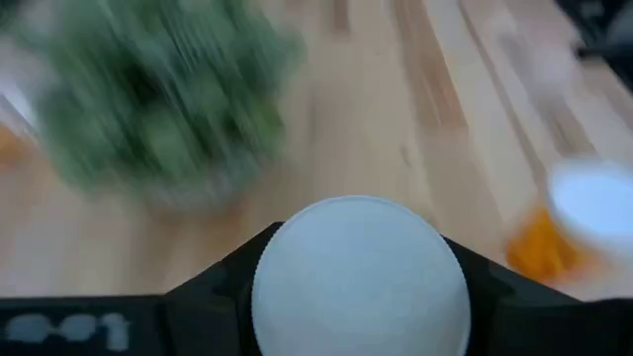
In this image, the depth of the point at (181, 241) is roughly 23 centimetres.
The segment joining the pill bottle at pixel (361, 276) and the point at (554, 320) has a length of 3 centimetres.
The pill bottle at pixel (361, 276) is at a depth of 7 centimetres.
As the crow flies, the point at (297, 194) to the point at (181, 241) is 9 centimetres.
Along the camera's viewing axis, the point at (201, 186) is 19 centimetres out.
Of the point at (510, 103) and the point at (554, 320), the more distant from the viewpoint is the point at (510, 103).
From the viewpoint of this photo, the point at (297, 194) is 24 centimetres away.
